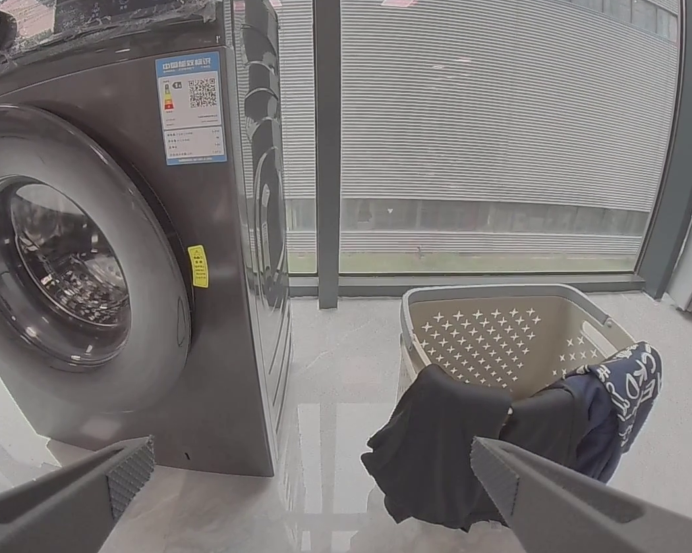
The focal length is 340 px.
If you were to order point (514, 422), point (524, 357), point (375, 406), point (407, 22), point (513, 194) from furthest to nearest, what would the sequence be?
point (513, 194), point (407, 22), point (375, 406), point (524, 357), point (514, 422)

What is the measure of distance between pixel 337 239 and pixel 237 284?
0.686 meters

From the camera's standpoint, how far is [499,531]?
0.526m

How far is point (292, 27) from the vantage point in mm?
840

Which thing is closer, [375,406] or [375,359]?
[375,406]

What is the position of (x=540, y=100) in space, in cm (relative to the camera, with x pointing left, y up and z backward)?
(-68.0, 59.6, -103.0)

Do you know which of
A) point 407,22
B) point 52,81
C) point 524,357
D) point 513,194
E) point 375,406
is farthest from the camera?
point 513,194

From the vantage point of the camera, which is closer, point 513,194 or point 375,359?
point 375,359

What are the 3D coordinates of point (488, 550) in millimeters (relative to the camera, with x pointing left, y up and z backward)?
(-265, -484, -496)

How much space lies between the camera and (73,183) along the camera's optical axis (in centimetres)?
29.3

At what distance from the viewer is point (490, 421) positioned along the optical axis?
372 mm

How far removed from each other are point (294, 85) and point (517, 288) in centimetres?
81.2

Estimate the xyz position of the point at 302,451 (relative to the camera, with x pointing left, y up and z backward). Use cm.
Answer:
(8.5, -37.5, -68.2)

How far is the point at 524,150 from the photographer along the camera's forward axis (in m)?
1.111

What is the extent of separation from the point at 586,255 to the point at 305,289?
1.202 meters

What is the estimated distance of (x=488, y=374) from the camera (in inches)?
28.29

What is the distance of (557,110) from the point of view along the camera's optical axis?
104.7cm

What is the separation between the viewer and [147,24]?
9.59 inches

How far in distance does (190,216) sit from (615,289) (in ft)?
5.577

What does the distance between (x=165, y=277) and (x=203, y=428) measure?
0.320 m

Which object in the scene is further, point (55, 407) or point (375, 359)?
point (375, 359)

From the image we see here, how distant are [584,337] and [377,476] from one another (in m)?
0.465

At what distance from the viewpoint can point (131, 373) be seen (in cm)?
41.2
